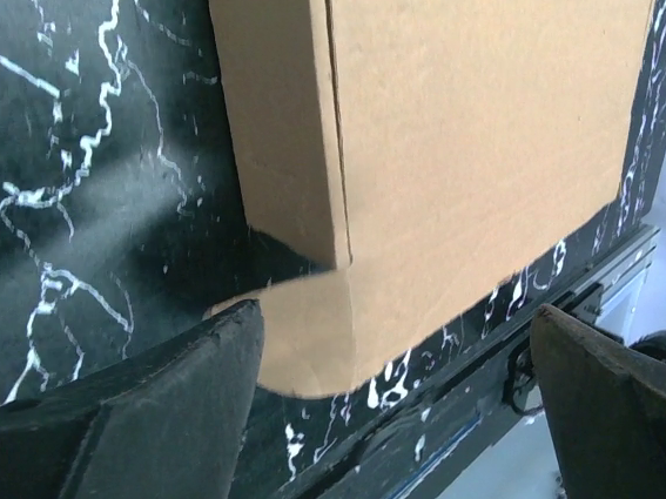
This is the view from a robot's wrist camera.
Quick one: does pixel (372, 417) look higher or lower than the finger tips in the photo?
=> Lower.
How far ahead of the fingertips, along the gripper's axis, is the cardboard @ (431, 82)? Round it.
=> Approx. 8cm.
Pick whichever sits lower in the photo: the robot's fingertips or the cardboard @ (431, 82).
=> The robot's fingertips.
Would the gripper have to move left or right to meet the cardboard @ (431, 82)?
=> Right.
